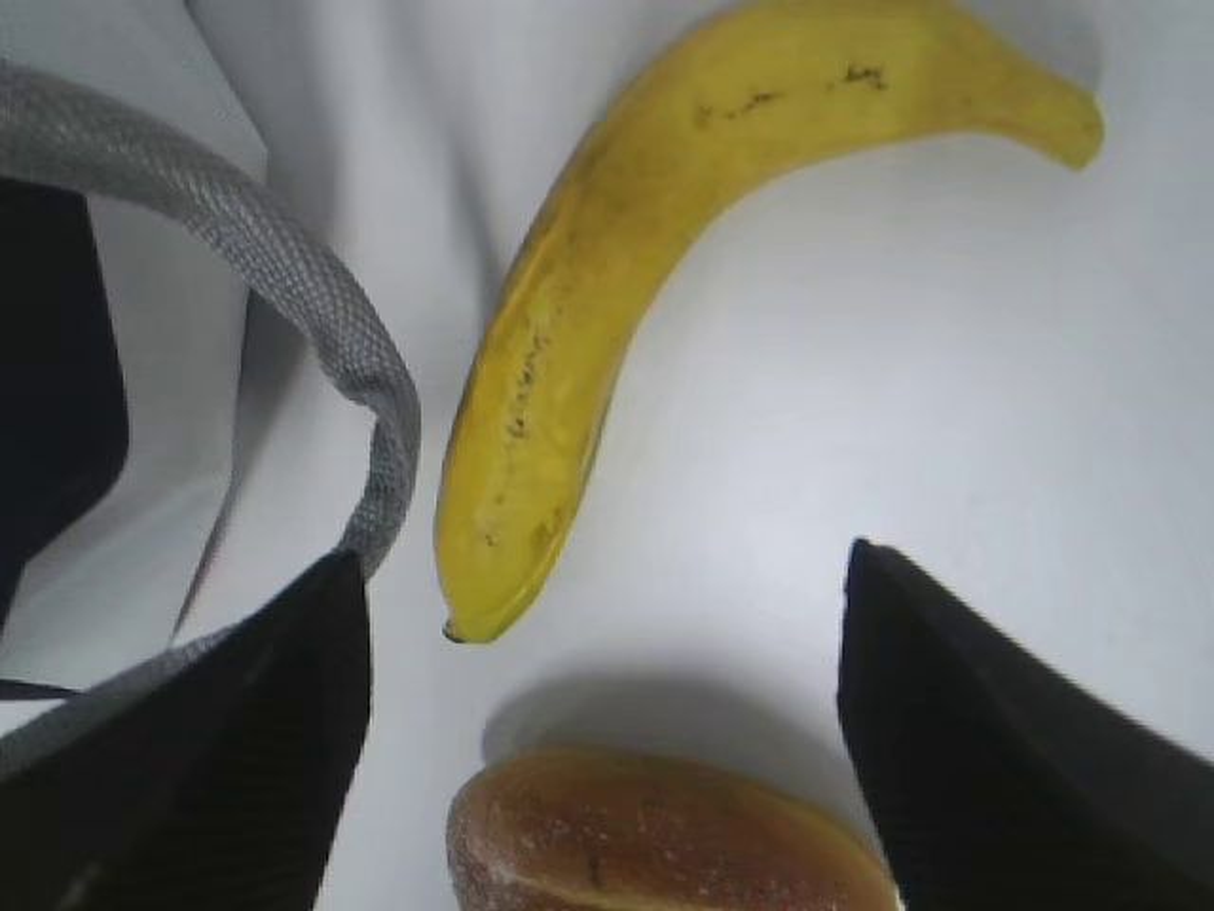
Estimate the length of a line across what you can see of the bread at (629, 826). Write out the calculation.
Physical span ≈ 11.0 cm
Edges: (448, 826), (850, 826)
Apparent span = 850 − 448 = 402 px
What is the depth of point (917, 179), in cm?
21.8
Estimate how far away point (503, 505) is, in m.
0.226
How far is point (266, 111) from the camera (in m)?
0.256
